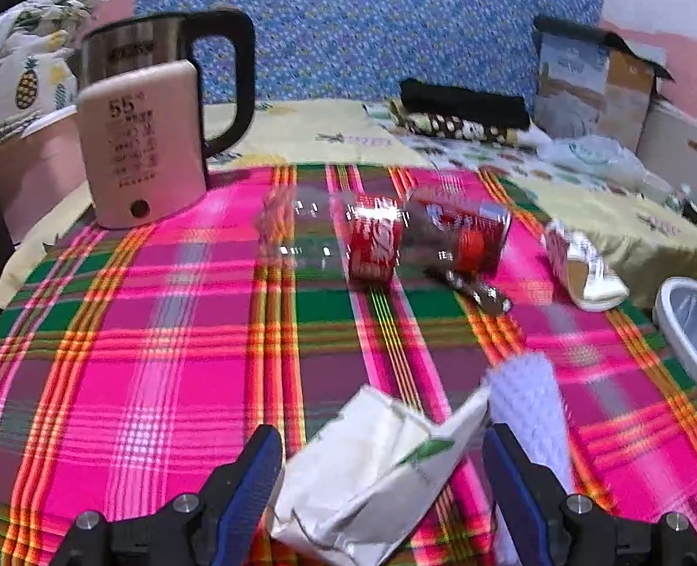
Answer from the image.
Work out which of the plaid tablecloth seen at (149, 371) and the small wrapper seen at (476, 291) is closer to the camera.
Pretty sure it's the plaid tablecloth.
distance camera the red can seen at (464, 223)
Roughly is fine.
I'd estimate 26cm.
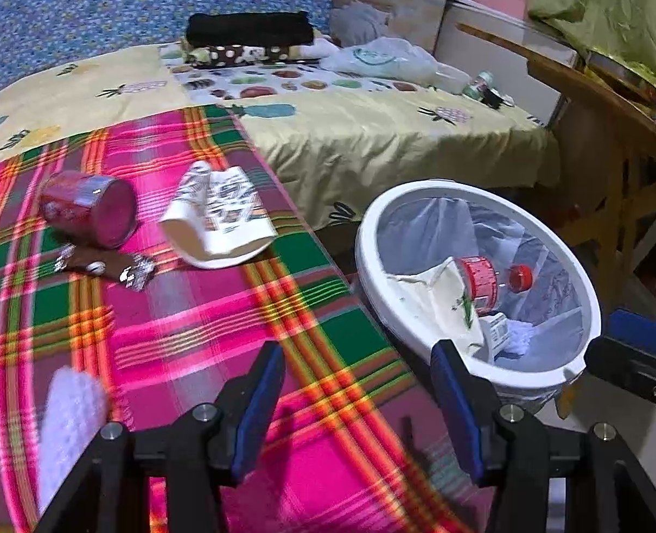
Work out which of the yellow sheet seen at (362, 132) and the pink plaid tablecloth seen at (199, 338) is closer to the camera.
Pretty sure it's the pink plaid tablecloth.
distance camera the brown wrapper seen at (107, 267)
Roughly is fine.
I'd estimate 19cm.
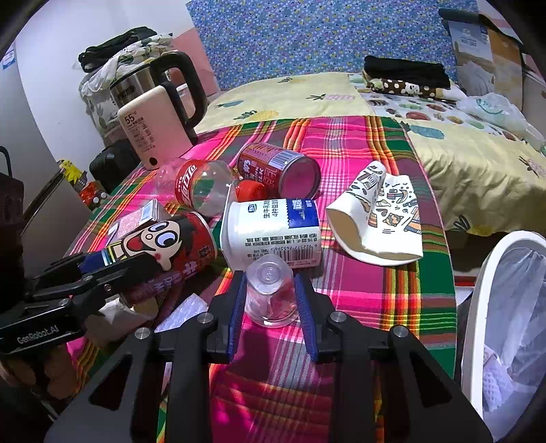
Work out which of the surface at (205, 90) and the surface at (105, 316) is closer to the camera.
Pretty sure it's the surface at (105, 316).
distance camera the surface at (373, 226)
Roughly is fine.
I'd estimate 15cm.
